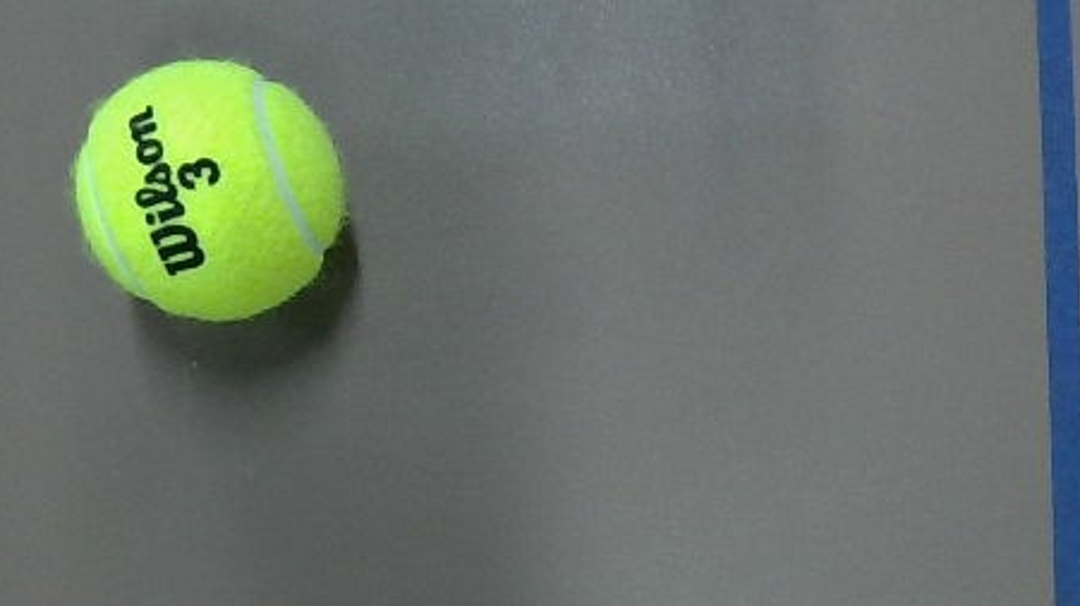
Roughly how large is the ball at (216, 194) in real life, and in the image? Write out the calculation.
True span ≈ 6.5 cm
Opposite edges: (88, 130), (326, 249)
Apparent span = √((326 - 88)² + (249 - 130)²) = 266 px
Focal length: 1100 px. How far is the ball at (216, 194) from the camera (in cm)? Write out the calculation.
Distance from the camera = focal length × true span / apparent span = 1100 × 6.5 / 266 = 26.9 cm
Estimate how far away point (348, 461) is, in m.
0.333
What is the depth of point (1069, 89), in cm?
32.6
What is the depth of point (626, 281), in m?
0.330
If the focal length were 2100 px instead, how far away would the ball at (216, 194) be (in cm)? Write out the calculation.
Distance from the camera = focal length × true span / apparent span = 2100 × 6.5 / 266 = 51.3 cm
